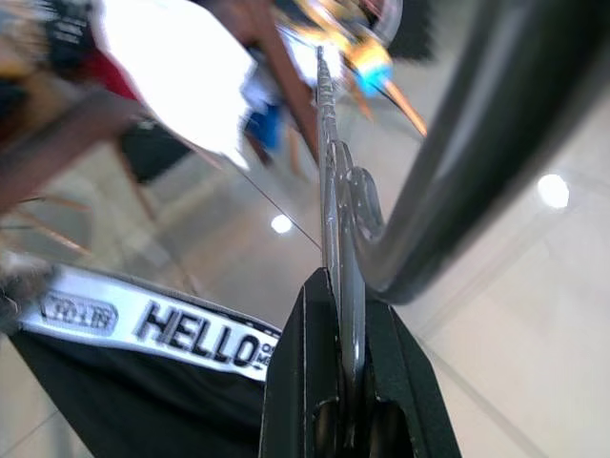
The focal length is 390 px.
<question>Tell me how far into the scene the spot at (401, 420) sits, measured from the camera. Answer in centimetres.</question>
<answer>Approximately 6.3 cm.</answer>
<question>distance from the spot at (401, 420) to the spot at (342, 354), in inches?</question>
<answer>Approximately 0.6 in.</answer>
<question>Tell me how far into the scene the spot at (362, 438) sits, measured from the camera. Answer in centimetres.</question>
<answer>Approximately 6.8 cm.</answer>
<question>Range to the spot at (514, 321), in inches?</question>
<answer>Approximately 30.1 in.</answer>
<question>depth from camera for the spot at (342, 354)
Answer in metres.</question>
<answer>Approximately 0.071 m.</answer>
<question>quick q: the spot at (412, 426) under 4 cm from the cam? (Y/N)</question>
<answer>N.</answer>
